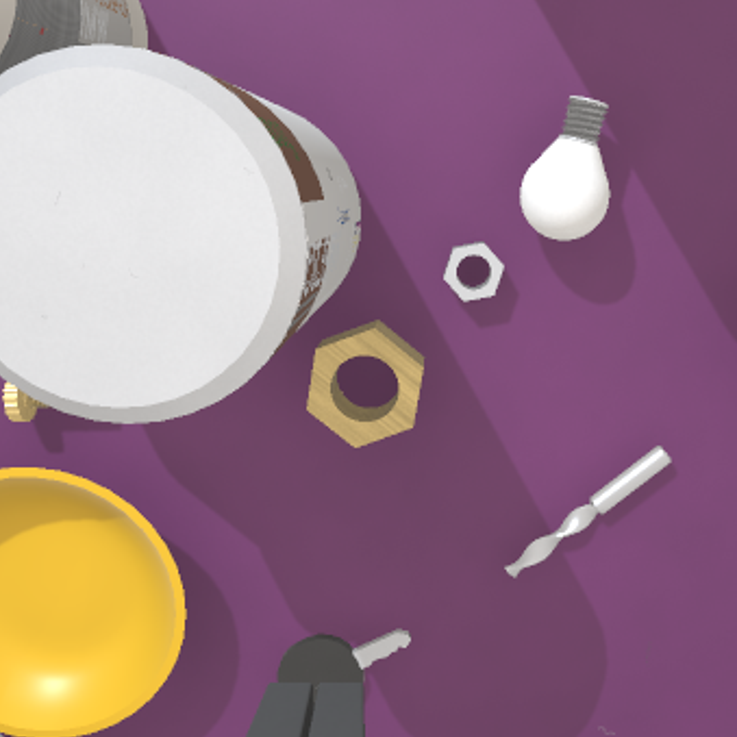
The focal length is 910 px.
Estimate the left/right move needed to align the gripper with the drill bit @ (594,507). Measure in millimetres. My estimate is 65 millimetres right.
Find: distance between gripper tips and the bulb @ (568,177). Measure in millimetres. 171 millimetres from the fingertips.
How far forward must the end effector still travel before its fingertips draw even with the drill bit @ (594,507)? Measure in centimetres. 15.8 centimetres from the fingertips.
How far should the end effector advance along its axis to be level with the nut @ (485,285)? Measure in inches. Around 6.4 inches forward.
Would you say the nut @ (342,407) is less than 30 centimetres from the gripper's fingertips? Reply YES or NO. YES
